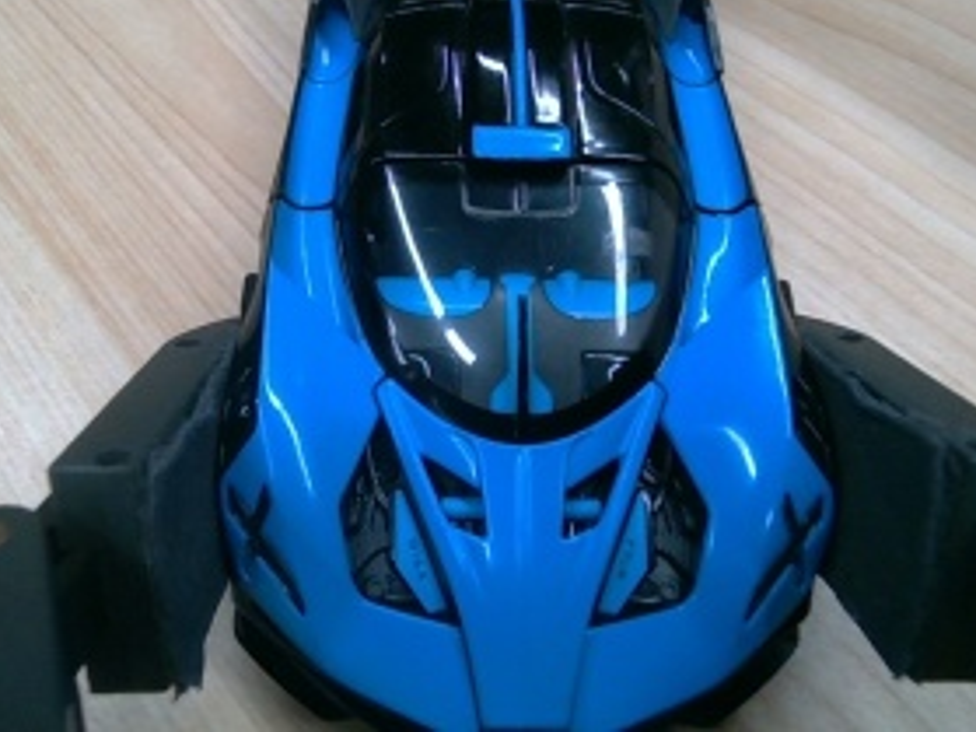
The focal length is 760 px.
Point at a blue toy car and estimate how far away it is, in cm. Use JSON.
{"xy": [526, 502], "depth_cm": 6.9}
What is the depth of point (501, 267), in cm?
7.8
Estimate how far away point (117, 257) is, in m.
0.12
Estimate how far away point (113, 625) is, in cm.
6.3
